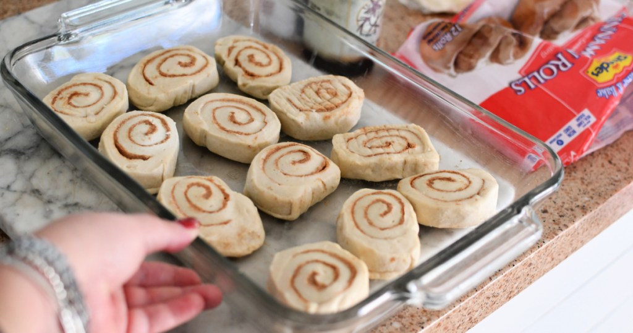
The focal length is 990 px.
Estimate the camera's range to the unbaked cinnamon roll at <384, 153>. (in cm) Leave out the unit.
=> 67.8
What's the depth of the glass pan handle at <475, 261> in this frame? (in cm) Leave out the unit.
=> 57.6
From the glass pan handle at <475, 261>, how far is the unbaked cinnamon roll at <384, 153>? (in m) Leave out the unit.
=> 0.129
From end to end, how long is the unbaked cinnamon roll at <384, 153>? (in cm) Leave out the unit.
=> 7.2
